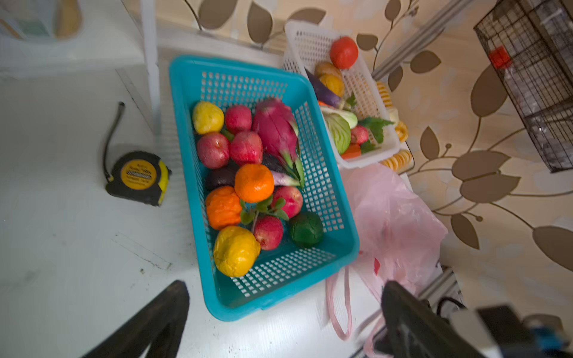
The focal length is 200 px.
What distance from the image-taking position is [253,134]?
1.137ft

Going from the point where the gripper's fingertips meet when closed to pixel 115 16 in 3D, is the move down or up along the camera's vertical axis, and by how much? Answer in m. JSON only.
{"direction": "up", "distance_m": 0.206}

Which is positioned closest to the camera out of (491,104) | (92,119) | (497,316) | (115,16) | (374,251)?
(497,316)

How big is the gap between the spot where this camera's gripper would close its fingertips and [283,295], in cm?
19.5

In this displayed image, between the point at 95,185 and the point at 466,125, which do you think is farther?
the point at 466,125

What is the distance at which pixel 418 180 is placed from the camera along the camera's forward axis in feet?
2.476

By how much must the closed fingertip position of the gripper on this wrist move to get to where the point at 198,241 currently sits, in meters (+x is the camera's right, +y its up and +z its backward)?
(-0.103, -0.019, -0.143)

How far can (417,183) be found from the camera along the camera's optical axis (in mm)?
760

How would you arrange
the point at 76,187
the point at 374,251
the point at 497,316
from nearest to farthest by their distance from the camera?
1. the point at 497,316
2. the point at 76,187
3. the point at 374,251

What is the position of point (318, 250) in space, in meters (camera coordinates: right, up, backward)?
(0.062, -0.127, -0.378)

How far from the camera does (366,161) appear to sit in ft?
1.457

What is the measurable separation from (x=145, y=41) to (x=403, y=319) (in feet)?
0.926

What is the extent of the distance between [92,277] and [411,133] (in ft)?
3.050

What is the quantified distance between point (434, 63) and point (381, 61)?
0.175 m

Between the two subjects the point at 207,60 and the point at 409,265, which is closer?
the point at 207,60

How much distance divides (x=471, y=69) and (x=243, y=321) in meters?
0.868

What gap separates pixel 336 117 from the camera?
46.1cm

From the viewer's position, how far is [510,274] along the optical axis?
577 millimetres

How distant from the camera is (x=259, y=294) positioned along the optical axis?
259 mm

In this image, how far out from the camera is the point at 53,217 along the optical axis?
0.256m

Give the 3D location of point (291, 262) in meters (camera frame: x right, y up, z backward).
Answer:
(0.010, -0.135, -0.343)

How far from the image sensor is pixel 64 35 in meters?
0.173

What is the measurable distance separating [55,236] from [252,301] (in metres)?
0.261

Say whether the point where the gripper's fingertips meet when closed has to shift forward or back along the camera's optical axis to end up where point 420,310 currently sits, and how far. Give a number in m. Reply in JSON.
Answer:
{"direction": "back", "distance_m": 0.022}

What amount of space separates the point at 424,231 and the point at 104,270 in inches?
27.23

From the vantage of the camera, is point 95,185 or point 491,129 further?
point 491,129

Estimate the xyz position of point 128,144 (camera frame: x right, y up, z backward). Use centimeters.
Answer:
(-25.1, 5.0, -31.8)
